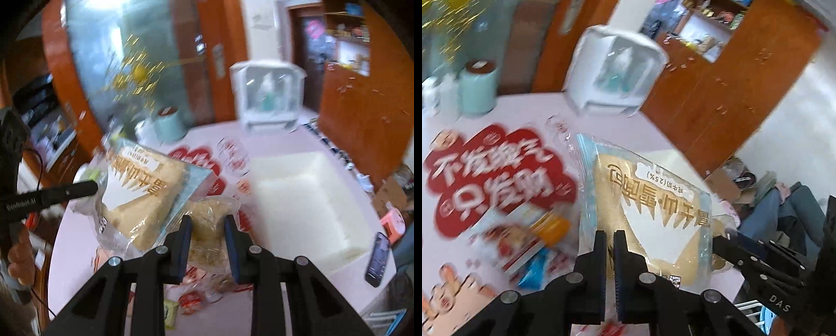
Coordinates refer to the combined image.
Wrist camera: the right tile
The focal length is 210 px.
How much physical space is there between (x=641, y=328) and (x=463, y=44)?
80.2cm

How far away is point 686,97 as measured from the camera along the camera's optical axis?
2003mm

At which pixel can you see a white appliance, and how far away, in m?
[617,72], 0.621 m

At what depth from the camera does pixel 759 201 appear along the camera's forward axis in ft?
5.277

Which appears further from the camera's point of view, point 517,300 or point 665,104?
point 665,104

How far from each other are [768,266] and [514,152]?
509mm

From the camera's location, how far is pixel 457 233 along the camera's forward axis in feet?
0.847

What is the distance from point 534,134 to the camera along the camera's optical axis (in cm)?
50.6

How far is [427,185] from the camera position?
10.62 inches

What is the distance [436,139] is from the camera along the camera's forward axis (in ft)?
1.115

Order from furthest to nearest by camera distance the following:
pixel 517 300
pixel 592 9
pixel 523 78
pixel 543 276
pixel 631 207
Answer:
pixel 523 78, pixel 592 9, pixel 543 276, pixel 631 207, pixel 517 300

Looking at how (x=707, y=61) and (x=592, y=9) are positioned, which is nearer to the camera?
(x=592, y=9)

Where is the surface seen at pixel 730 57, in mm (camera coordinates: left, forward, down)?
(-962, 1579, -1021)

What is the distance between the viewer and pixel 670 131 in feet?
7.295

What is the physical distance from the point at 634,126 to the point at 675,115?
4.894 ft

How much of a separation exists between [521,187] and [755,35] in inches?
81.83

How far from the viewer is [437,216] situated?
0.830ft

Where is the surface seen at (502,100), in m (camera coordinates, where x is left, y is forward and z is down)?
(0.385, 0.540, -0.220)

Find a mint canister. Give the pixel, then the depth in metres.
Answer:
(476, 86), 0.388 metres
